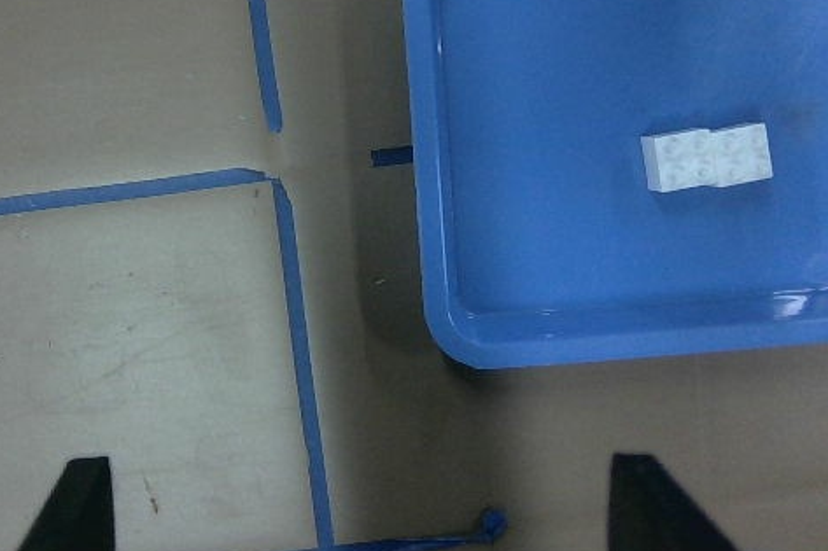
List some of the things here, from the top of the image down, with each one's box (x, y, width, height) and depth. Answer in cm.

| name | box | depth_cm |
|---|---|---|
| white block | [711, 122, 63, 65] | 46.5 |
| white block | [641, 129, 75, 63] | 46.5 |

